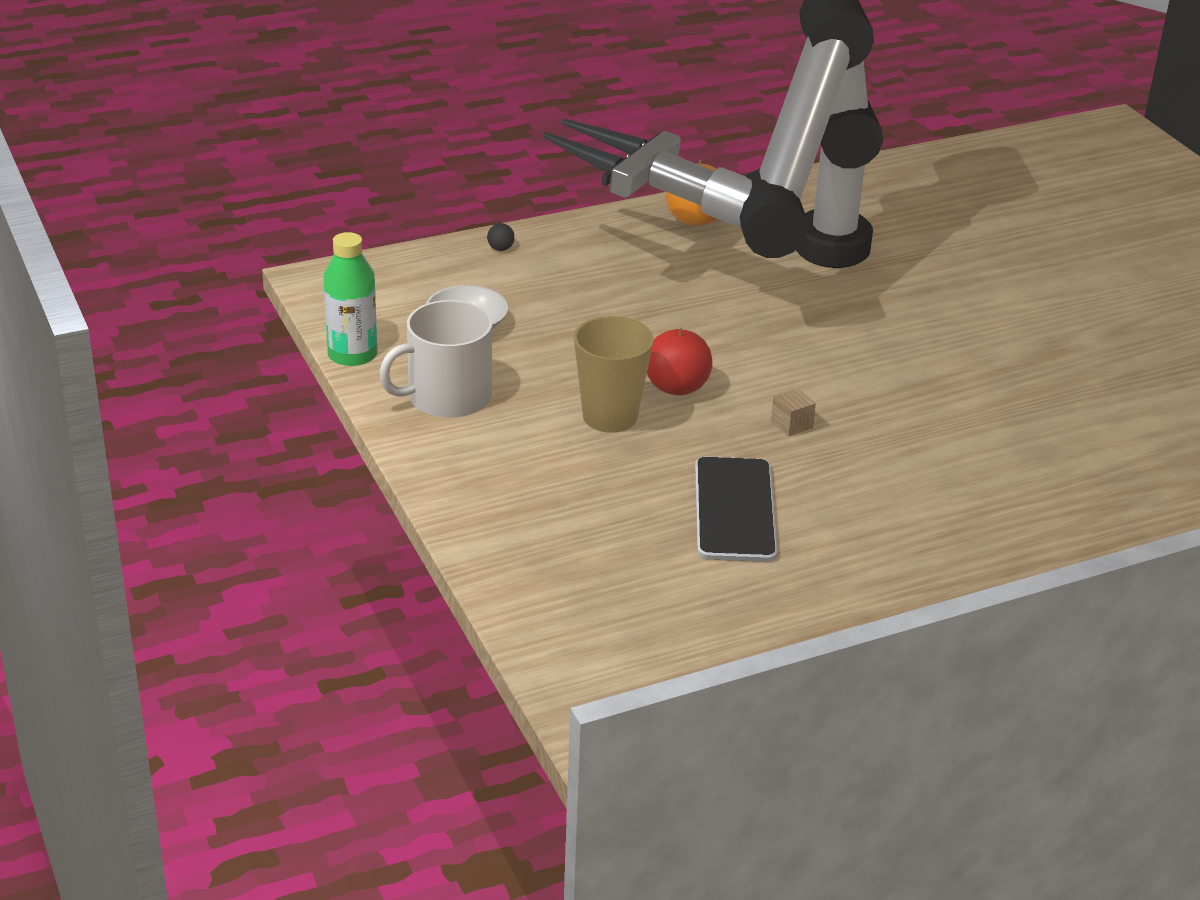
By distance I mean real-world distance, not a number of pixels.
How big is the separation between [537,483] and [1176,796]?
2.308 feet

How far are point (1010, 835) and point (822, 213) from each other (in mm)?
779

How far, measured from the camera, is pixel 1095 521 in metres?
1.97

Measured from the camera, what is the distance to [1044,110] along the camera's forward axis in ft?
13.86

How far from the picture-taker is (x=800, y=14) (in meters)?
2.22

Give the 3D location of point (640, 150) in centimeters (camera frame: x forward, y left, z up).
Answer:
(219.0, -4.4, 32.7)

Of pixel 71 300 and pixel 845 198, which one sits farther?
pixel 845 198

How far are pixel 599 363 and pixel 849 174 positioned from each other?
464mm

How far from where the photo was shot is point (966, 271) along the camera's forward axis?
7.692 ft

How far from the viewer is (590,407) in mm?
2048

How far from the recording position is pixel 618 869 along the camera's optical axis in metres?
1.68

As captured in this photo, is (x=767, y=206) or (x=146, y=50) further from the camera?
(x=146, y=50)

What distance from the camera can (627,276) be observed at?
231.0cm

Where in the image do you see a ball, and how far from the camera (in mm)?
(500, 237), 2325 mm

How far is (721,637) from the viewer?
5.941ft

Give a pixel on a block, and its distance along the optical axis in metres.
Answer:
[793,412], 2.049 metres

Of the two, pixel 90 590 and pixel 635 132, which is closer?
pixel 90 590

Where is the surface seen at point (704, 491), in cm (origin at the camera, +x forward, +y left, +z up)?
(197.2, -10.3, -4.1)

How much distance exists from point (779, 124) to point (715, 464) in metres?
0.40
